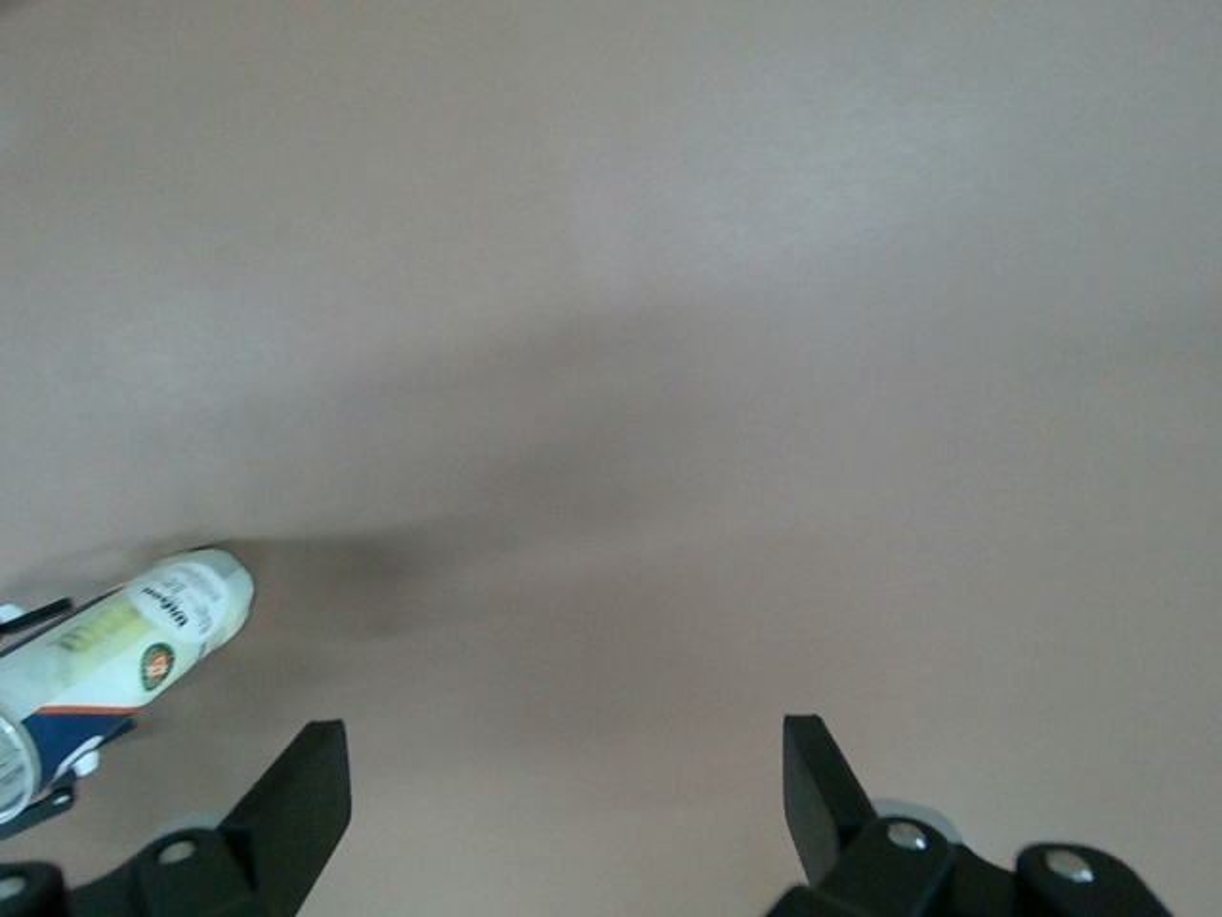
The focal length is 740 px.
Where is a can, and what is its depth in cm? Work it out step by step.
Location: (73, 682)
Opposite edges: (69, 617), (134, 712)
Span in pixels = √((134 − 69)² + (712 − 617)²) = 115 px
Physical span ≈ 6.6 cm
Distance from the camera = focal length × physical span / span in pixels = 740 × 6.6 / 115 = 42.5 cm
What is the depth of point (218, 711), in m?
0.596
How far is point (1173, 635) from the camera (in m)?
0.507
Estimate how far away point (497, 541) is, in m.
0.535
